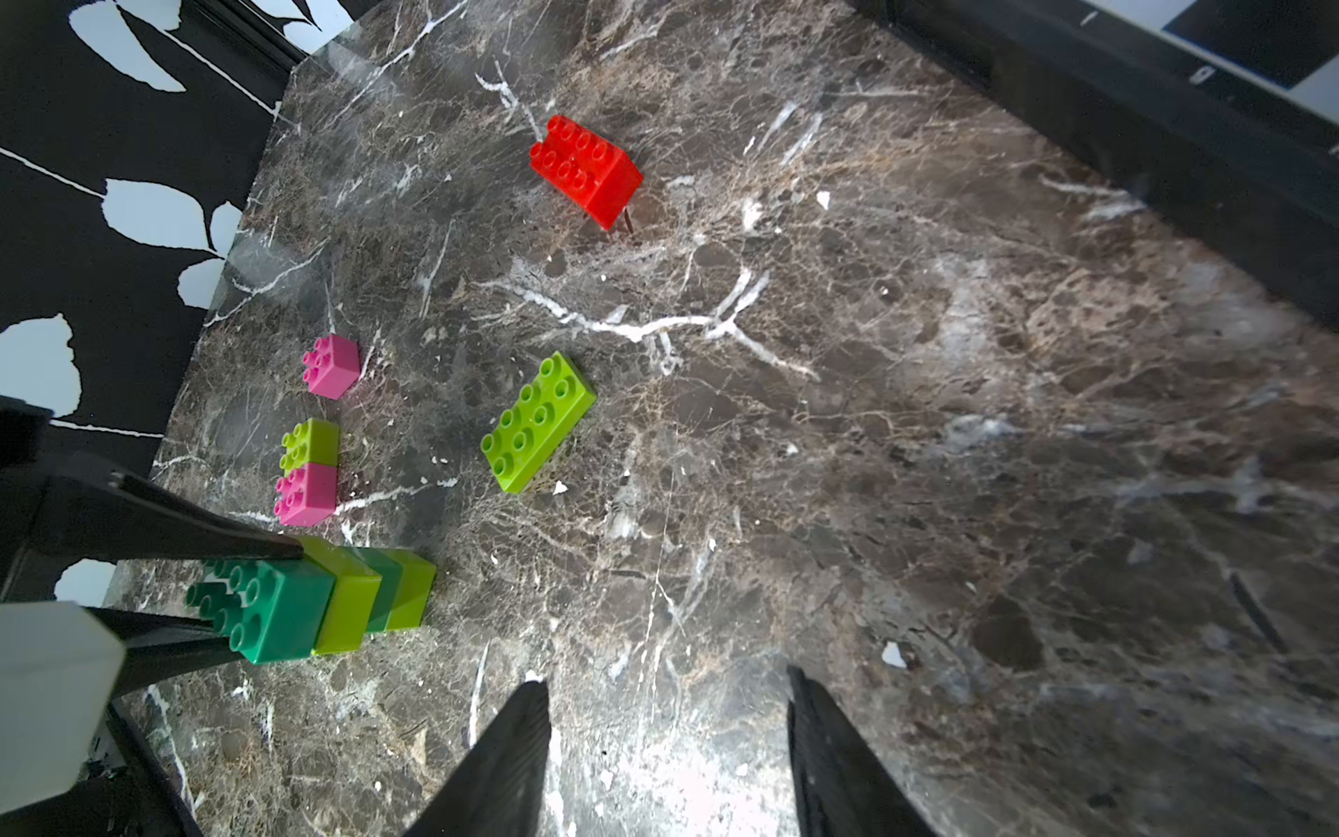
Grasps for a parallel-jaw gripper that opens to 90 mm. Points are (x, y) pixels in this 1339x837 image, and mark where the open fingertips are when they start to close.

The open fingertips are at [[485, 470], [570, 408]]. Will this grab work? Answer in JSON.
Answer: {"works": false, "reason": "finger_hits_object"}

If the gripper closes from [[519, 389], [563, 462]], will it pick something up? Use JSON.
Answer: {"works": true}

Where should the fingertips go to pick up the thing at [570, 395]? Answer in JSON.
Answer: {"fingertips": [[496, 504], [583, 340]]}

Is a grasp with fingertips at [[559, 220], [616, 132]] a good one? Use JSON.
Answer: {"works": true}

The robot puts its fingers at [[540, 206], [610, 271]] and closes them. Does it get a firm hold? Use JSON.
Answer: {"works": false, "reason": "misses"}

